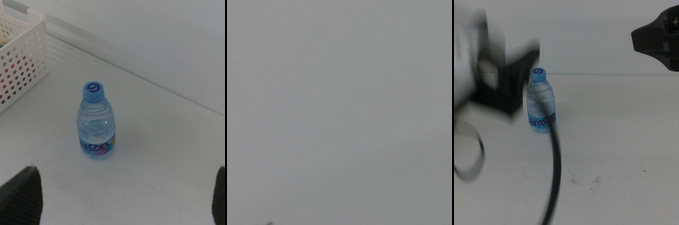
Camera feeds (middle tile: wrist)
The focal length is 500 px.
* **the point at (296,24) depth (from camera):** 0.493 metres
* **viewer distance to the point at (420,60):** 0.553 metres
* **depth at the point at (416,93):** 0.563 metres
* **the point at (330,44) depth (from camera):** 0.511 metres
